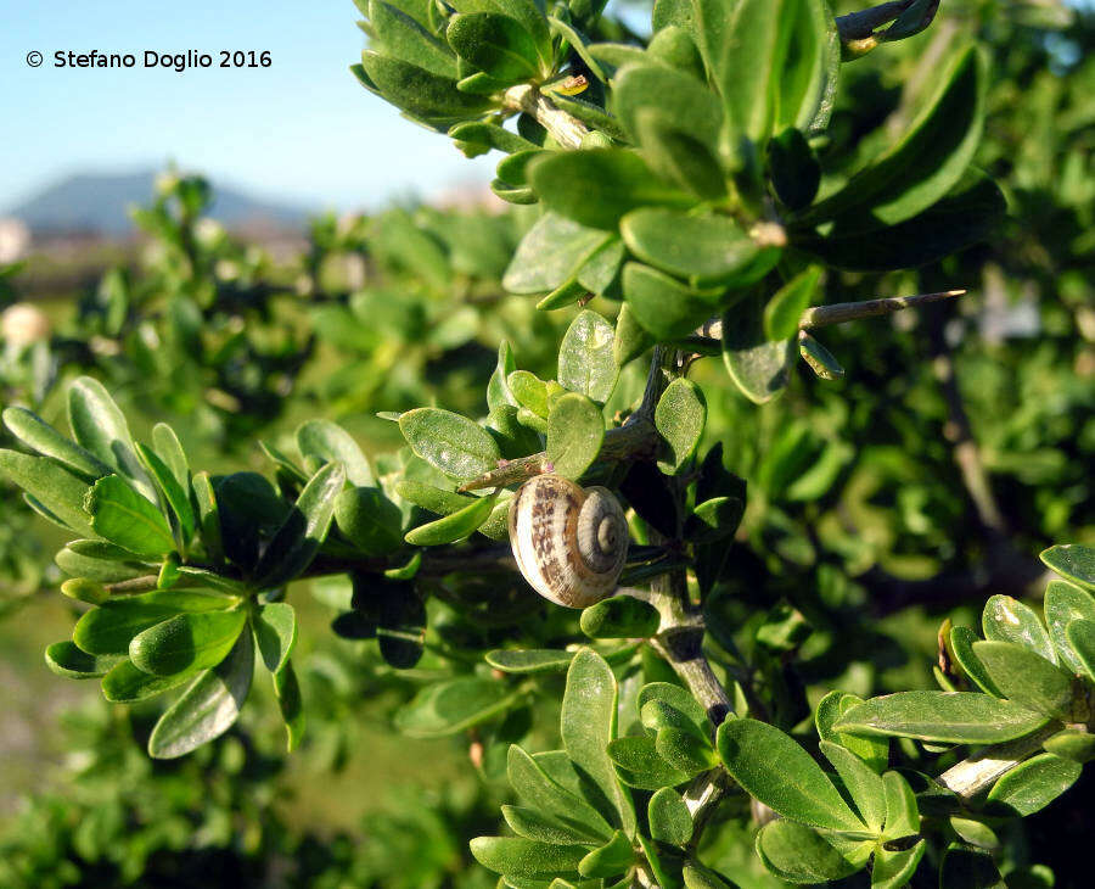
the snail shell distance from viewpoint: 13cm
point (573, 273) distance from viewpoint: 12cm
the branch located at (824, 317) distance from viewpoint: 13cm
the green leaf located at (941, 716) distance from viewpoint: 13cm
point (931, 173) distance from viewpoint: 12cm
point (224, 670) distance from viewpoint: 16cm
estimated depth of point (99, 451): 16cm
